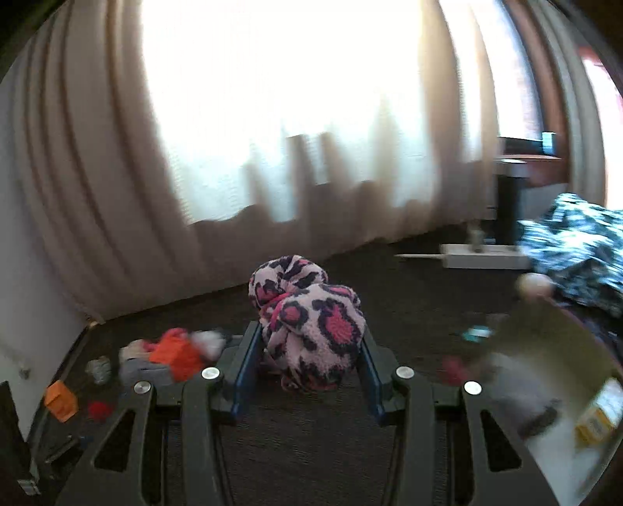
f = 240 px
[INFO] depth at pixel <117, 286> (m): 0.440
[INFO] depth at the rolled pink leopard-print fuzzy sock at <312, 319> (m): 0.095
[INFO] depth at pixel <132, 211> (m): 0.365
[INFO] depth at pixel <332, 71> (m): 0.312
[INFO] depth at pixel <289, 339> (m): 0.097
[INFO] depth at pixel <294, 148> (m): 0.382
[INFO] pixel <321, 412> depth (from camera) (m): 0.217
